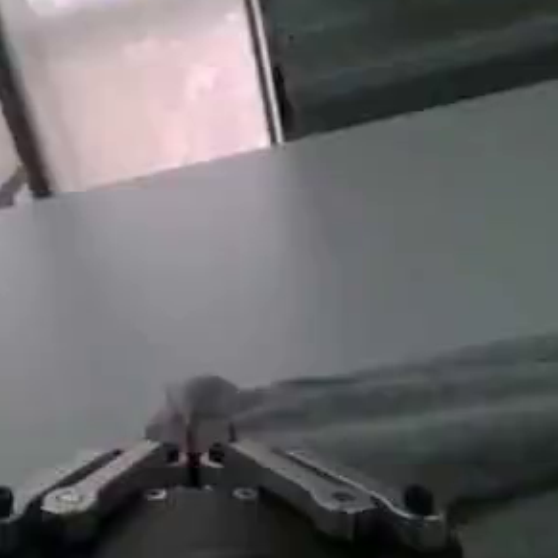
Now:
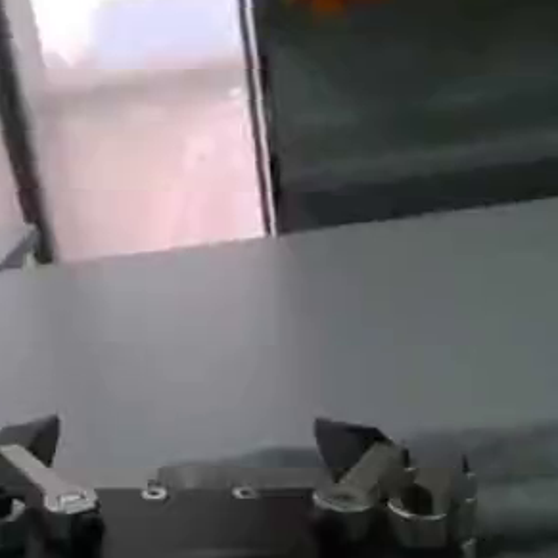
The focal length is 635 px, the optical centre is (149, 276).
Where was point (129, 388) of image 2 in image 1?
[127, 323]
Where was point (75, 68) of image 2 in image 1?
[63, 1]
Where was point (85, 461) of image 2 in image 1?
[79, 409]
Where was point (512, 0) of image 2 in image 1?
out of view
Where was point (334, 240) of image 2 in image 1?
[349, 141]
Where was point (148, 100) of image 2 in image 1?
[137, 24]
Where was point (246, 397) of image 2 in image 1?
[261, 321]
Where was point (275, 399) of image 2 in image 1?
[295, 320]
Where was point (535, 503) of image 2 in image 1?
out of view
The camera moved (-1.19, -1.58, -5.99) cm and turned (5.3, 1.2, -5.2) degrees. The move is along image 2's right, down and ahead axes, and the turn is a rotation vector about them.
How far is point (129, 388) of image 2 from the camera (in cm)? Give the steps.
Match in image 1: (127, 323)
Lens distortion: small
With the camera's turn undone = (127, 323) rotated by (-5.3, -1.2, 5.2) degrees = (106, 380)
Shift in x = 106 - 129 = -23 px
Pixels from centre = 106 - 149 = -43 px
Depth = (focal length * move right - pixels from centre * move ahead) / shift = (635 * (-1.19) - (-43) * (-5.99)) / (-23) = (-755.65 - 257.57) / (-23) = -1013.22 / (-23) = 44.1 cm
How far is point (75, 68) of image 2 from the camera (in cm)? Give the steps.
Match in image 1: (63, 1)
Lens distortion: small
With the camera's turn undone = (63, 1) rotated by (-5.3, -1.2, 5.2) degrees = (75, 61)
Shift in y = 61 - 68 = -7 px, too small to triangulate
Depth ~ 173.7 cm
